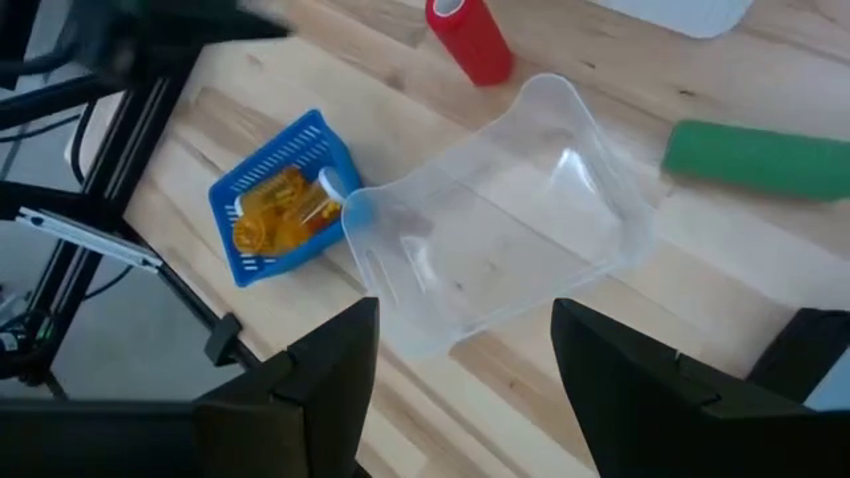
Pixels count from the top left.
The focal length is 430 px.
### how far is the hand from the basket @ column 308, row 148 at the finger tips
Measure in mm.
Around 362 millimeters, I'd say.

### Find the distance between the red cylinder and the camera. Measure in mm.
Looks like 293 millimeters.

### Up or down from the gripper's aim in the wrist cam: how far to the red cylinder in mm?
About 93 millimeters up.

